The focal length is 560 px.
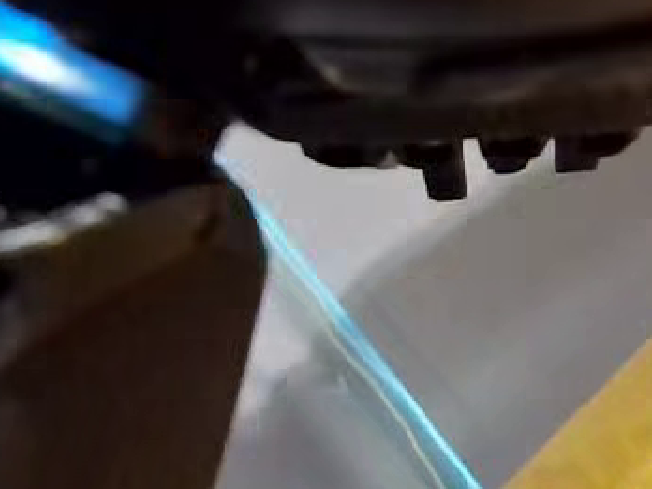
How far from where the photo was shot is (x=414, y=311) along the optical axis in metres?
0.82

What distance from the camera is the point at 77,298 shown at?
0.166ft

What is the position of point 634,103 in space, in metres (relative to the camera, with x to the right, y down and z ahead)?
(0.034, -0.016, 0.060)

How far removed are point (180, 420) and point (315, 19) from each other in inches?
1.68

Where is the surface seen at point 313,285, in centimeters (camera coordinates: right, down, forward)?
(-1.6, 6.1, 82.9)

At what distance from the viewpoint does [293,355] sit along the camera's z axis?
803mm

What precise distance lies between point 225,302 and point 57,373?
0.060 ft

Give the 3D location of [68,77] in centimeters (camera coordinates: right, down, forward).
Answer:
(-2.4, -1.6, 5.8)

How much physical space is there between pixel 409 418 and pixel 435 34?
78.9 centimetres

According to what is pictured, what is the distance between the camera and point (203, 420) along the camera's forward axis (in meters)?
0.07

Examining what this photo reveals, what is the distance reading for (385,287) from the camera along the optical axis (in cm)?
83.2

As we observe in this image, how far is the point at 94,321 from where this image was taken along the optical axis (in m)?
0.05

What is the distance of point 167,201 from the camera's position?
0.186ft

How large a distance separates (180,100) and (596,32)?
40 millimetres

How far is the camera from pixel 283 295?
82.4 cm

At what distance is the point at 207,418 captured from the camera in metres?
0.07

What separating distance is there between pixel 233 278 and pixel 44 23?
0.097 ft
